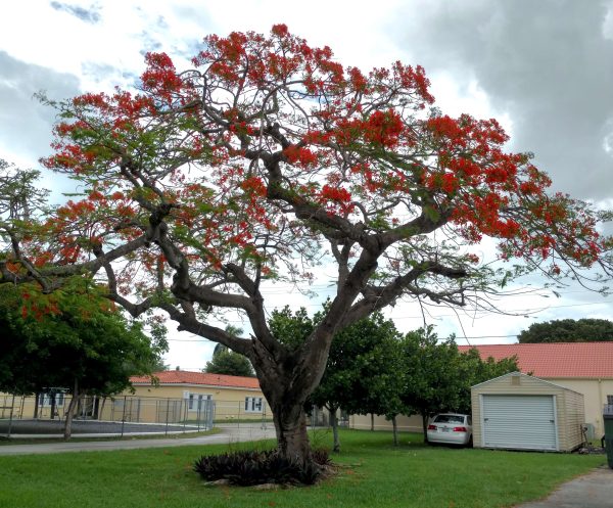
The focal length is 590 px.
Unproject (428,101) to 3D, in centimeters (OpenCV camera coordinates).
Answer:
(225, -280, 1095)

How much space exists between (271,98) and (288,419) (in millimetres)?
6312

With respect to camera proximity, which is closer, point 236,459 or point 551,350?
point 236,459

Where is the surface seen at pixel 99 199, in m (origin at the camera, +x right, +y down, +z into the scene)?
(-3.42, -0.89, 9.83)

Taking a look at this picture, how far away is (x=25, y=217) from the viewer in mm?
9812

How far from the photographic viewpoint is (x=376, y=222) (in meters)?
10.0

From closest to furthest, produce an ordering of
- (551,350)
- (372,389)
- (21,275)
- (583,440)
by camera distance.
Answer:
(21,275)
(372,389)
(583,440)
(551,350)

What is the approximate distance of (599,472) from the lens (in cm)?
1488

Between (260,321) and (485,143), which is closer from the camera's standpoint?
(485,143)

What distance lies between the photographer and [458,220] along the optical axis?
9438mm

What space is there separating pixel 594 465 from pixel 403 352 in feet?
23.0

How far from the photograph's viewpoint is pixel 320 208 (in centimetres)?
1021

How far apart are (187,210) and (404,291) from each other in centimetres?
498

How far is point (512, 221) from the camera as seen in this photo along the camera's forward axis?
379 inches

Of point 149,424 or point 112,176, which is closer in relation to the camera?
point 112,176

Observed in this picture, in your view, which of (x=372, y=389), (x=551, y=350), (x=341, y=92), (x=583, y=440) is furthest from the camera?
(x=551, y=350)

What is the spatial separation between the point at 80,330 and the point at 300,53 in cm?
1385

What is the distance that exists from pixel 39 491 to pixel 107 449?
30.8 ft

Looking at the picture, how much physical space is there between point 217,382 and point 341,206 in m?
37.1

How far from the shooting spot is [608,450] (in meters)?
16.0

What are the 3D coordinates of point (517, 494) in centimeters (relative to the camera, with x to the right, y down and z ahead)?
(377, 429, 1062)

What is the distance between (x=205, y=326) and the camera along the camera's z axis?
12141 mm

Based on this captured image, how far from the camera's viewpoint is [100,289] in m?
10.7
